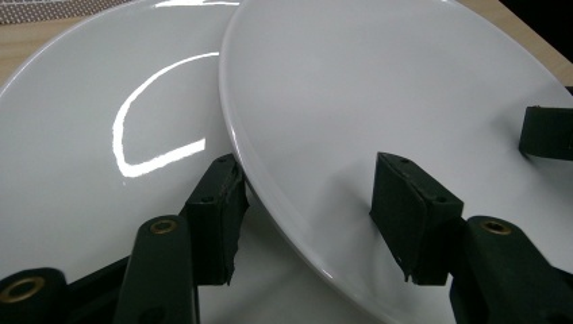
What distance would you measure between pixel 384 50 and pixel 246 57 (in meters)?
0.09

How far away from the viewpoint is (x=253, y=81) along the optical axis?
0.11m

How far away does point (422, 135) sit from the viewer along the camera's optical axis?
146 millimetres

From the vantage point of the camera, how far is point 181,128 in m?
0.13

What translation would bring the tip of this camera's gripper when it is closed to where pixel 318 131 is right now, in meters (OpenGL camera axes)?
(0.003, 0.020, -0.003)

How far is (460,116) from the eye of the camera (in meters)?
0.16

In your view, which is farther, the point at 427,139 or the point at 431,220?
the point at 427,139

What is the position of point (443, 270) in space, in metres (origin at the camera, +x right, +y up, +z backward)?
(0.040, -0.028, -0.074)

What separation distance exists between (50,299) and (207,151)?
2.80 inches

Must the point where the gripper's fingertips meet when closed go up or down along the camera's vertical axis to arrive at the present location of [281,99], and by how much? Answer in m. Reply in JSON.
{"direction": "up", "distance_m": 0.032}

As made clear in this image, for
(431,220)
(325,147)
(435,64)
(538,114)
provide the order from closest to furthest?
(431,220) < (325,147) < (538,114) < (435,64)

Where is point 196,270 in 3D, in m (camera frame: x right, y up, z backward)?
(-0.022, -0.027, -0.073)

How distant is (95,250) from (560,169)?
218 millimetres

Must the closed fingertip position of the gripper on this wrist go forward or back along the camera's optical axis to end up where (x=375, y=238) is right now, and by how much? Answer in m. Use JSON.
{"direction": "back", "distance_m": 0.018}

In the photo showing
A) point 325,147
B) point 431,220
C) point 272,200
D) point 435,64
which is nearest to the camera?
point 431,220

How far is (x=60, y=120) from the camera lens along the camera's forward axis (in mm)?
109

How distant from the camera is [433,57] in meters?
0.17

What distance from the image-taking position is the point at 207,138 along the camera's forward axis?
0.12 m

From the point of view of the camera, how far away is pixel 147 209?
0.342ft

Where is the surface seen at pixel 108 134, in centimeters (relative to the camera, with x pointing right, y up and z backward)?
(-7.2, 1.1, -11.8)

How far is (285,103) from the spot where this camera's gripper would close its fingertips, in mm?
33

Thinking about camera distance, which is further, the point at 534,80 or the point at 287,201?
the point at 534,80

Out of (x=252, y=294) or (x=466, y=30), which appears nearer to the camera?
(x=252, y=294)

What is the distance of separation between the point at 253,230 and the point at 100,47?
0.10m

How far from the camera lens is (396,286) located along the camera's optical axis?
8.9cm

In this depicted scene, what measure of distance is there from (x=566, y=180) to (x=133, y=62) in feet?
0.73

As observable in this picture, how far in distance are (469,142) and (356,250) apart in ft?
0.35
